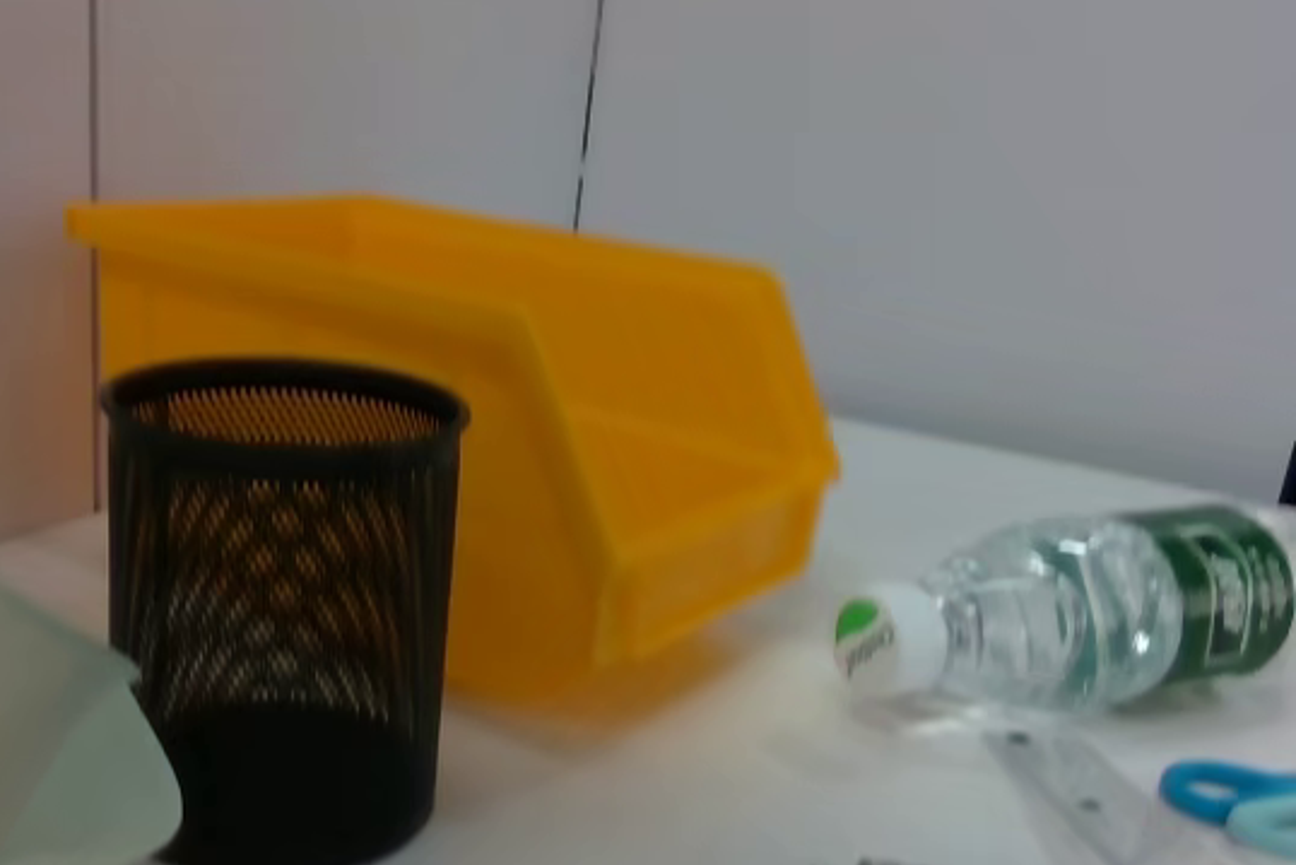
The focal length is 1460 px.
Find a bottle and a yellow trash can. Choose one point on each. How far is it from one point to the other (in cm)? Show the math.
Bottle: pixel (1068, 610), depth ≈ 41.5 cm
Yellow trash can: pixel (651, 459), depth ≈ 50.1 cm
Offset across the image ≈ 11.9 cm
Depth offset = 50.1 − 41.5 = 8.6 cm
Distance = √(offset across the image² + depth offset²) = √(11.9² + 8.6²) = 14.7 cm
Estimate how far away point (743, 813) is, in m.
0.38
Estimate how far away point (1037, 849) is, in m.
0.37
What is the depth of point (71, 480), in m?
0.54
